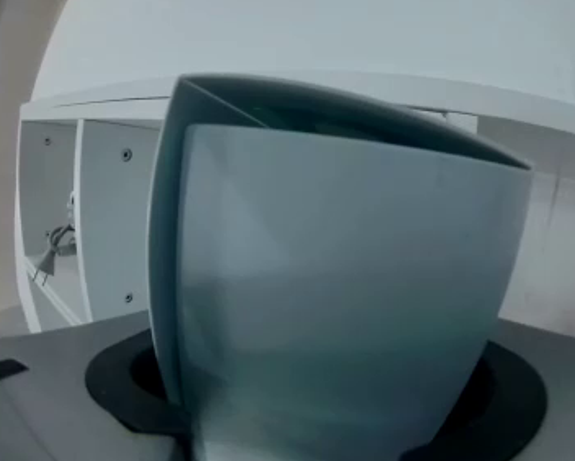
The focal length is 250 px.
- Distance of the spot at pixel column 254, row 41 from the lens in cm? Use a full sentence.
- The spot at pixel column 254, row 41 has a depth from the camera of 33.1 cm.
- If you measured straight from the spot at pixel column 123, row 108 to the spot at pixel column 129, row 149 with a ruler, what would you get in cm? Use a full sentence.
- Between the spot at pixel column 123, row 108 and the spot at pixel column 129, row 149, the distance is 10.7 cm.
- Which lies at a shorter distance from the camera: the spot at pixel column 410, row 66 or the spot at pixel column 450, row 120? Use a full sentence.
- Comparing the spot at pixel column 410, row 66 and the spot at pixel column 450, row 120, the smaller distance from the camera belongs to the spot at pixel column 450, row 120.
- how far the spot at pixel column 254, row 41 from the spot at pixel column 236, row 131
Measure in cm. Use a full sentence.
- A string stretched from the spot at pixel column 254, row 41 to the spot at pixel column 236, row 131 would measure 40.3 cm.
- Work out how far the spot at pixel column 123, row 108 is from the camera's viewpoint. Measure in cm. Use a full sentence.
- The camera depth at the spot at pixel column 123, row 108 is 16.3 cm.
- Please estimate how far the spot at pixel column 450, row 120 lies from the spot at pixel column 129, row 216. Measure in cm. Use a full sentence.
- The spot at pixel column 450, row 120 and the spot at pixel column 129, row 216 sit about 33.6 cm from each other.
- How far back from the lens is the spot at pixel column 129, row 149 in cm? Use a full sentence.
- Along the camera's viewing axis, the spot at pixel column 129, row 149 is 25.6 cm out.
- i need the depth for the spot at pixel column 129, row 216
Measure in cm. Use a full sentence.
- The depth of the spot at pixel column 129, row 216 is 28.6 cm.
